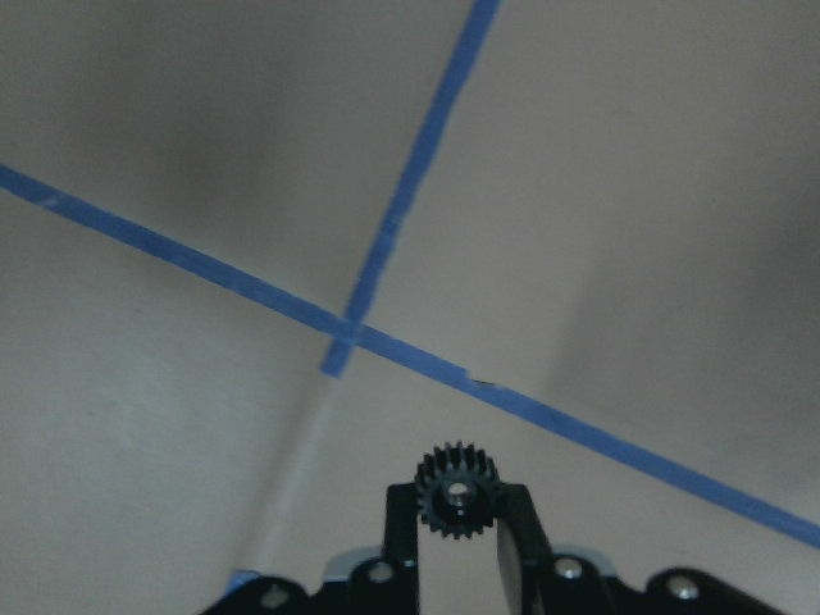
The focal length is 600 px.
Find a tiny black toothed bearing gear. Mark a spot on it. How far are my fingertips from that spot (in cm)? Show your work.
Where the fingertips would meet: pixel (456, 522), depth ~ 16.0 cm
Tiny black toothed bearing gear: pixel (456, 479), depth ~ 14.7 cm
Ahead = object depth - fingertip depth = 14.7 - 16.0 = -1.3 cm
Right of the fingertips ~ -0.1 cm
Down from the fingertips ~ -1.5 cm
Straight-line distance = sqrt(ahead**2 + right**2 + down**2) = sqrt((-1.3)**2 + (-0.1)**2 + (-1.5)**2) = 2.0 cm
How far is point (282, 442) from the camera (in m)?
0.267
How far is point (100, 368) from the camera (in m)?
0.267
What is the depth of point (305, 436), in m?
0.267
